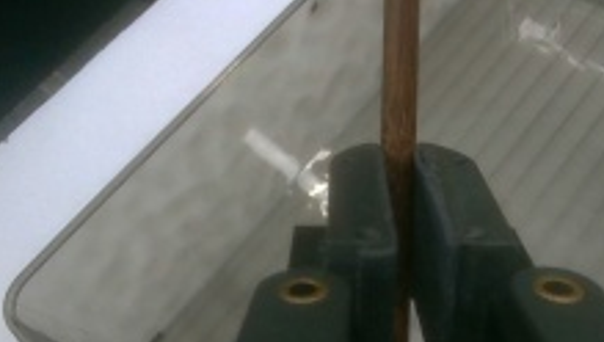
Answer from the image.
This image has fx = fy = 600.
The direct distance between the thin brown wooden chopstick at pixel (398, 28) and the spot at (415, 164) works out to 22 millimetres.
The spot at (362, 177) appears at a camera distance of 90 millimetres.
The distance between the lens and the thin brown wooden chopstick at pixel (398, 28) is 95 millimetres.
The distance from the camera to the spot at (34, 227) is 299 millimetres.
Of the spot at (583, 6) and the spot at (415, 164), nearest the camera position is the spot at (415, 164).
